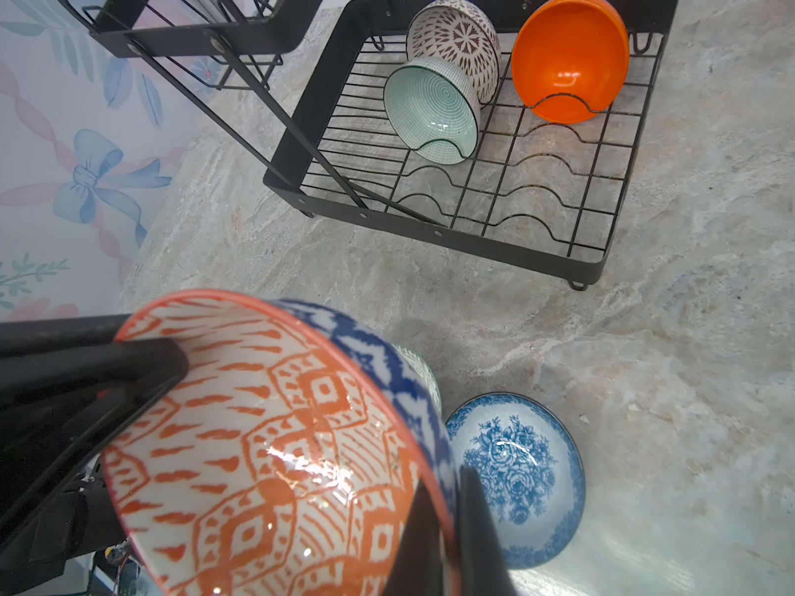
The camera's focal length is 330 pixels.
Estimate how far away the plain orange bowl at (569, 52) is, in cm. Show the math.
Physical span ≈ 11.0 cm
Edge pixels: (511, 62), (628, 62)
Apparent span = 628 − 511 = 117 px
Distance from the camera = focal length × physical span ÷ apparent span = 330 × 11.0 ÷ 117 = 31.0 cm
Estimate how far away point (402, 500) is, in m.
0.119
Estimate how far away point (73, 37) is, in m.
0.514
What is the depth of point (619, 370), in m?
0.303
